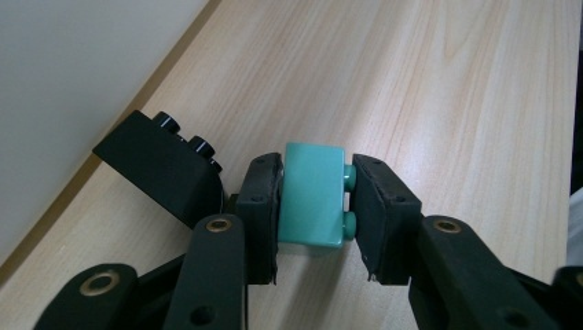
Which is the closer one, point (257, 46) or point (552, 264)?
point (552, 264)

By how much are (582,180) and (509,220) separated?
0.423 ft

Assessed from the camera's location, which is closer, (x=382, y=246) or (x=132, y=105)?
(x=382, y=246)

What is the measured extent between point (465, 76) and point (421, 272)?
125mm

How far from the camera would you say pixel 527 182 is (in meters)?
0.13

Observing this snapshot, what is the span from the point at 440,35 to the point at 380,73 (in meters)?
0.05

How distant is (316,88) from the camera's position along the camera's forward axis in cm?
14.2

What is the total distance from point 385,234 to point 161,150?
0.233 ft

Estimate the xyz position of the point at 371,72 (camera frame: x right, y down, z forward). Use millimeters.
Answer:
(40, -46, 148)

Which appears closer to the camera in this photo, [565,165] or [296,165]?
[296,165]

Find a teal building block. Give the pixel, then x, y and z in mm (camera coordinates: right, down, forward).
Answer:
[312, 193], at (6, 8, 82)

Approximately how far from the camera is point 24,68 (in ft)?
0.25

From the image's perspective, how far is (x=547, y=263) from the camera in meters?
0.12

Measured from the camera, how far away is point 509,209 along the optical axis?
125 mm

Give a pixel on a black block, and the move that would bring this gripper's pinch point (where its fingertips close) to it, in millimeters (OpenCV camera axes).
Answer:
(161, 165), offset (-50, -7, -21)

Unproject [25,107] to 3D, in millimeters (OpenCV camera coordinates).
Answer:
(-73, -16, 81)

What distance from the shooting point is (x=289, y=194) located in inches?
3.24

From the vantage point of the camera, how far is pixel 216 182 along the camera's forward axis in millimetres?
92

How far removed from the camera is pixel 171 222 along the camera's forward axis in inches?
4.55
